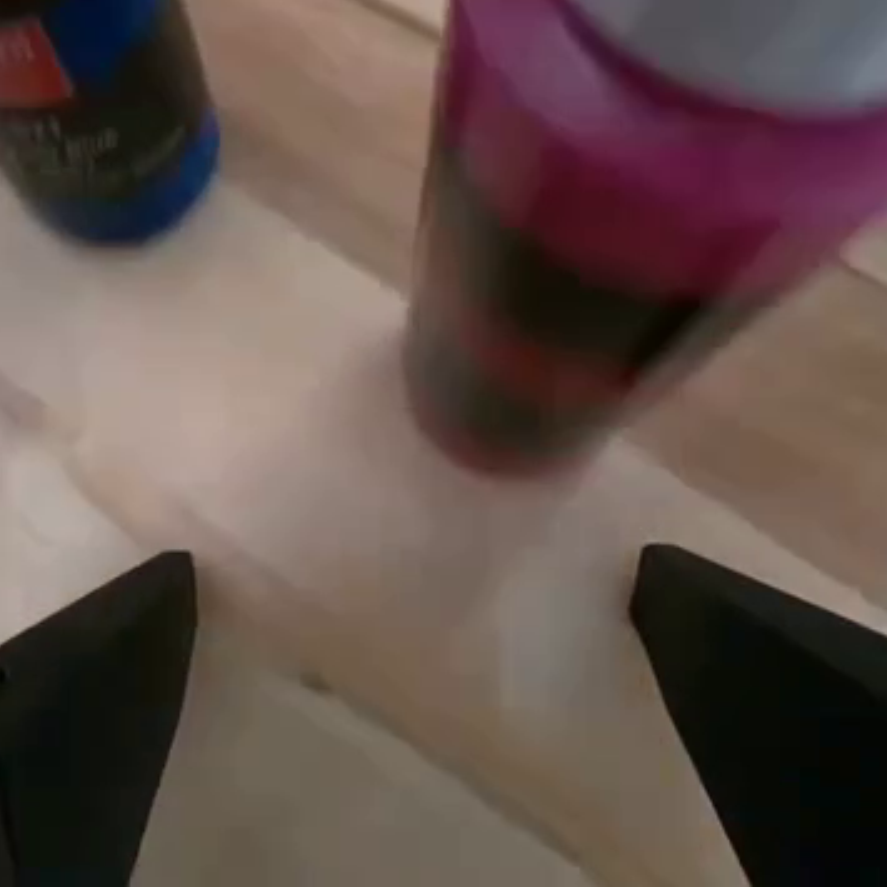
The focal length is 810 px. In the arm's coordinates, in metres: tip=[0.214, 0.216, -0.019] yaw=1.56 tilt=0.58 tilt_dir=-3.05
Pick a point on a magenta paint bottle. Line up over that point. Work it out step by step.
Magenta paint bottle: at (685, 126)
Where the gripper would land: (436, 577)
Gap right in the image ≈ 0.013 m
Gap up in the image ≈ 0.021 m
Image right, in the arm's axes = (cos(yaw), sin(yaw)) = (cos(1.56), sin(1.56)) = (0.011, 1.000)
Image up, in the arm's axes = (-sin(yaw), cos(yaw)) = (-1.000, 0.011)
Move = gap right × image right + gap up × image up = 0.013 × (0.011, 1.000) + 0.021 × (-1.000, 0.011) = (-0.021, 0.013) m
New position = tip + move = (0.214, 0.216) + (-0.021, 0.013) = (0.193, 0.229) m
Distance to move = √((-0.021)² + 0.013²) = 0.025 m
Already lined up (within 0.02 m)? 0.025 ≥ 0.02, so no
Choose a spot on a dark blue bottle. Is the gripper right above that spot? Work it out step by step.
Dark blue bottle: at (58, 63)
Where the gripper would land: (436, 577)
Gap right in the image ≈ -0.041 m
Gap up in the image ≈ 0.053 m
Image right, in the arm's axes = (cos(yaw), sin(yaw)) = (cos(1.56), sin(1.56)) = (0.011, 1.000)
Image up, in the arm's axes = (-sin(yaw), cos(yaw)) = (-1.000, 0.011)
Move = gap right × image right + gap up × image up = -0.041 × (0.011, 1.000) + 0.053 × (-1.000, 0.011) = (-0.053, -0.040) m
New position = tip + move = (0.214, 0.216) + (-0.053, -0.040) = (0.161, 0.176) m
Distance to move = √((-0.053)² + (-0.040)²) = 0.066 m
Lined up (within 0.02 m)? 0.066 ≥ 0.02, so no
